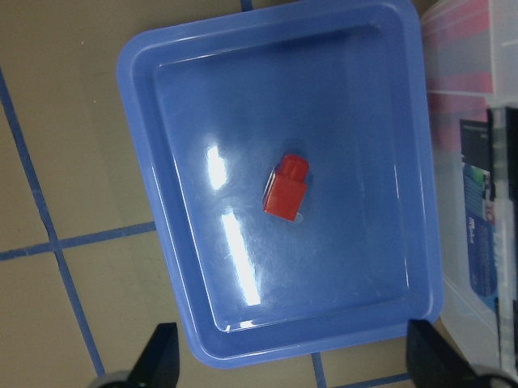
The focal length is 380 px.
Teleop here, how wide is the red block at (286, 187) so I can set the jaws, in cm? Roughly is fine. Maybe 3 centimeters.
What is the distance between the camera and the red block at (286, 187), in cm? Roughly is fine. The red block at (286, 187) sits about 34 centimeters away.
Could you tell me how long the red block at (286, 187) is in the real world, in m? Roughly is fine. Approximately 0.06 meters.
